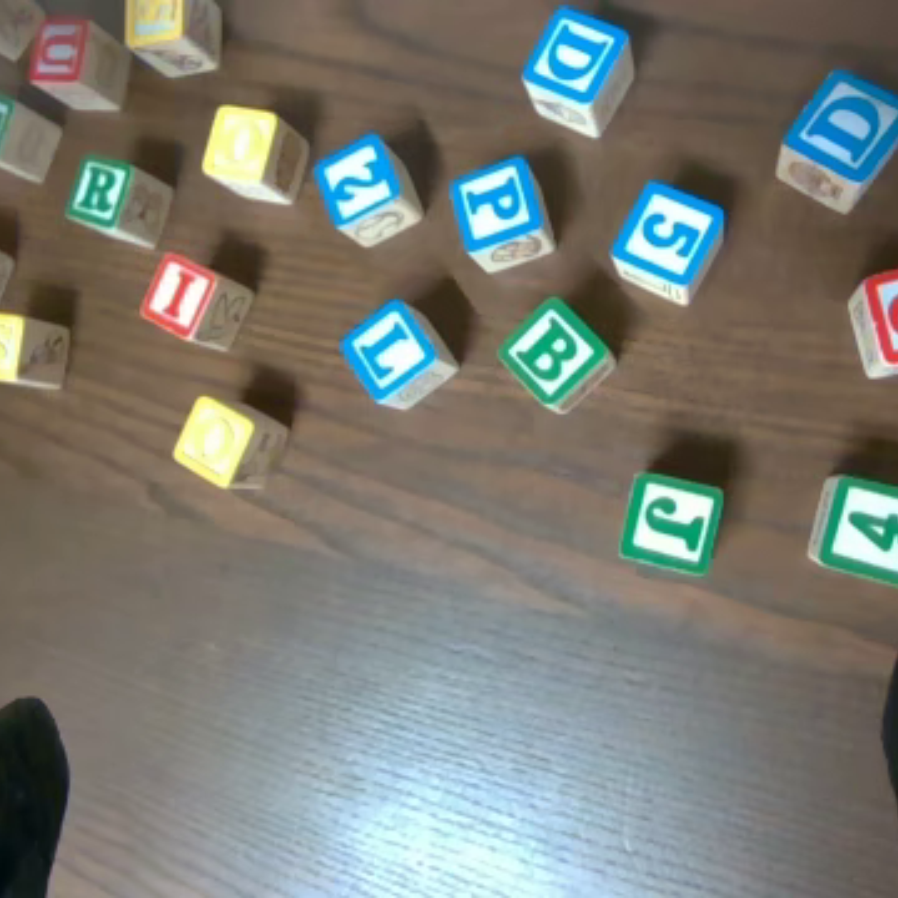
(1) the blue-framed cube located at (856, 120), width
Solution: The width of the blue-framed cube located at (856, 120) is 1.2 inches.
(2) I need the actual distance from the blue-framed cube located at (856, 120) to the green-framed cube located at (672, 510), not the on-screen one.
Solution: The blue-framed cube located at (856, 120) and the green-framed cube located at (672, 510) are 5.6 inches apart.
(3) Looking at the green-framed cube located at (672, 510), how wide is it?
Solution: The green-framed cube located at (672, 510) has a width of 1.2 inches.
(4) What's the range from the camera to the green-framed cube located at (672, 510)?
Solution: From the look of it, the green-framed cube located at (672, 510) is 10.8 inches from the camera.
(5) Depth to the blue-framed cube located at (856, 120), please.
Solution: From the viewpoint of this photo, the blue-framed cube located at (856, 120) is 10.4 inches away.
